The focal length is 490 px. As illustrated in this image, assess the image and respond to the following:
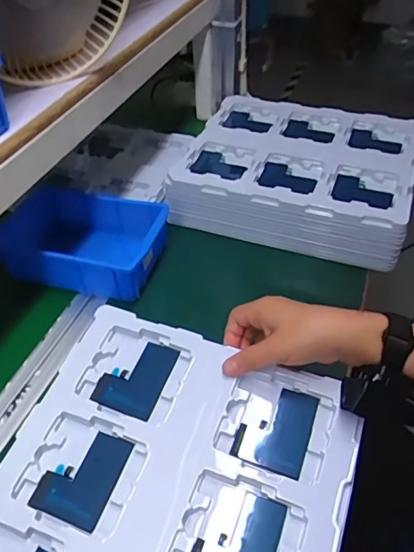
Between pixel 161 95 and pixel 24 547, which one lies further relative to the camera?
pixel 161 95

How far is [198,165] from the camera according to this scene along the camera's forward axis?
2.346 ft

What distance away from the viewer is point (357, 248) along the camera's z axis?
0.628m

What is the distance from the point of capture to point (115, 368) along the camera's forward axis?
475 mm

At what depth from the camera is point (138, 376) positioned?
0.473 metres

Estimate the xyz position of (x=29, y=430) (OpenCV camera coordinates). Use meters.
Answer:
(-0.159, 0.138, 0.432)

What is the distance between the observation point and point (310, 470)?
406 millimetres

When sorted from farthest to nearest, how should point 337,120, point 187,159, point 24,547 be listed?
point 337,120 > point 187,159 > point 24,547

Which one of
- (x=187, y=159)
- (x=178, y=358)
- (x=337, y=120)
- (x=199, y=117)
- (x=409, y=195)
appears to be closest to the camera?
(x=178, y=358)

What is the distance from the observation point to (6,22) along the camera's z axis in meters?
0.522

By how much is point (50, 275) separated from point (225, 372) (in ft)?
0.881

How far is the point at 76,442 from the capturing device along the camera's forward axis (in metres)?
0.431

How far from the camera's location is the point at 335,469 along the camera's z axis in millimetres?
401

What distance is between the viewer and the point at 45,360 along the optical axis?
21.59 inches

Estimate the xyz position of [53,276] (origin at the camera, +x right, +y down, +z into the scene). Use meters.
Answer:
(-0.189, 0.001, 0.598)

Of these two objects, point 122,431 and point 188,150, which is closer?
point 122,431

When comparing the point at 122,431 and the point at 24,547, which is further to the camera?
the point at 122,431

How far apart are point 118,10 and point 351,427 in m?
0.488

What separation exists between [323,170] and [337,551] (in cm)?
48.1

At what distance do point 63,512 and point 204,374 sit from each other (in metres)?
0.166

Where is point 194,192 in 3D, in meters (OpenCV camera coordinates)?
(-0.017, -0.113, 0.664)

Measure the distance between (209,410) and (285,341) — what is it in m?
0.092

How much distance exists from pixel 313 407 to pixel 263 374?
2.09 inches
